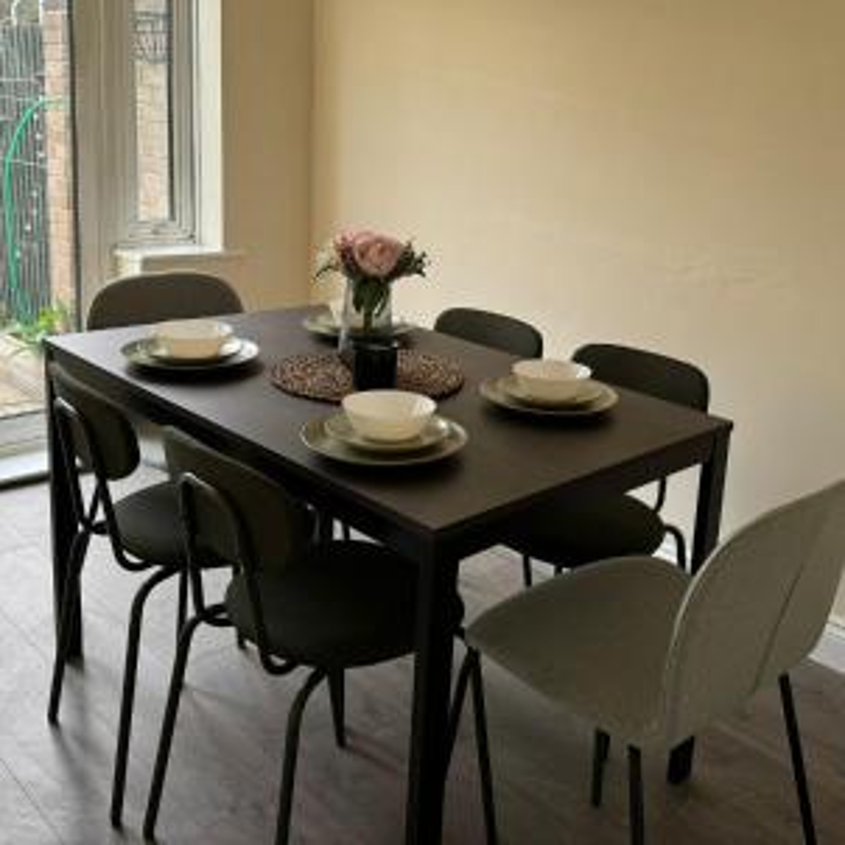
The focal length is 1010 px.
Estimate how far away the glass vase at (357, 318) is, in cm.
214.1
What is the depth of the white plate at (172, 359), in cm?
218.9
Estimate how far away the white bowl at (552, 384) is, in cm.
201.0
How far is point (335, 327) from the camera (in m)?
2.536
